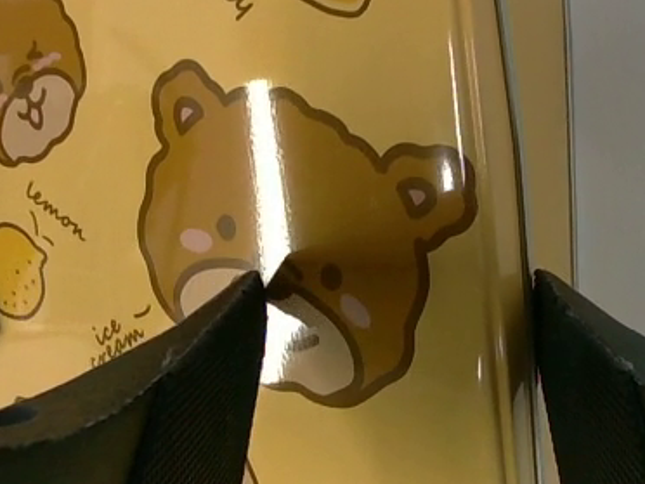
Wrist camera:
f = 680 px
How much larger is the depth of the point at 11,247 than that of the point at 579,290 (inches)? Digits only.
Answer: 1.2
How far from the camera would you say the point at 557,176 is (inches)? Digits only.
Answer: 6.2
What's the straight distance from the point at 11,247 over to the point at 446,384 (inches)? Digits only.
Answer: 5.4
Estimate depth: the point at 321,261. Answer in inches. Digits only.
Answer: 5.7
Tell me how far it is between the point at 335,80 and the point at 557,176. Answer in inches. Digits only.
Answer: 2.4
